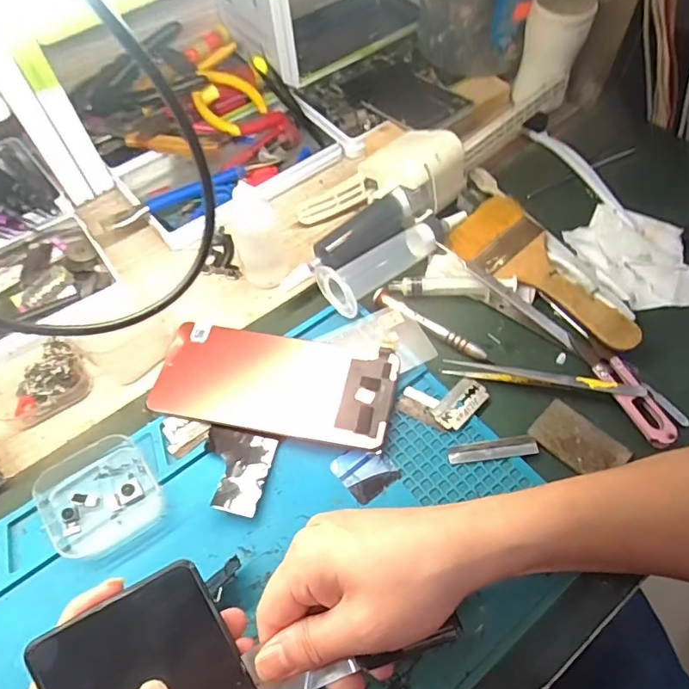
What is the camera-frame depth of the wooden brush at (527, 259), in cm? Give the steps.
Opposite edges: (477, 206), (628, 351)
True span parallel to the image plane ≈ 16.0 cm
Span in pixels = √((628 - 477)² + (351 - 206)²) = 209 px
Focal length ≈ 510 px
Distance = focal length × true span / span in pixels = 510 × 16.0 / 209 = 39.0 cm
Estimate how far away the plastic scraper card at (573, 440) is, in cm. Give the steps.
Opposite edges: (546, 407), (624, 464)
True span parallel to the image plane ≈ 6.4 cm
Span in pixels = √((624 - 546)² + (464 - 407)²) = 97 px
Distance = focal length × true span / span in pixels = 510 × 6.4 / 97 = 33.6 cm
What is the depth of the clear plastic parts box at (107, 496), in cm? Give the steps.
Opposite edges: (43, 527), (152, 471)
True span parallel to the image plane ≈ 7.5 cm
Span in pixels = √((152 - 43)² + (527 - 471)²) = 123 px
Distance = focal length × true span / span in pixels = 510 × 7.5 / 123 = 31.1 cm
